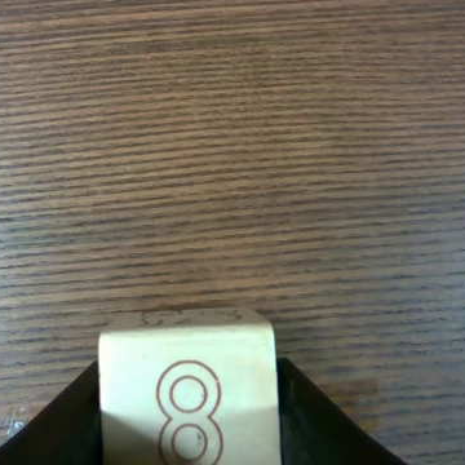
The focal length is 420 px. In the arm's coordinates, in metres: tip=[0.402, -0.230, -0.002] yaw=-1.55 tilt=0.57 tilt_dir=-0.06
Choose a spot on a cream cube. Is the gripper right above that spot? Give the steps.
Cream cube: pixel (187, 386)
Spot straight below the gripper: (190, 382)
Gap right in the image ≈ -0.002 m
Gap up in the image ≈ 0.004 m
Image right, in the arm's axes = (cos(yaw), sin(yaw)) = (cos(-1.55), sin(-1.55)) = (0.021, -1.000)
Image up, in the arm's axes = (-sin(yaw), cos(yaw)) = (1.000, 0.021)
Move = gap right × image right + gap up × image up = -0.002 × (0.021, -1.000) + 0.004 × (1.000, 0.021) = (0.004, 0.002) m
Goal = tip + move = (0.402, -0.230) + (0.004, 0.002) = (0.406, -0.228) m
Distance to move = √(0.004² + 0.002²) = 0.004 m
Lined up (within 0.02 m)? 0.004 < 0.02, so yes
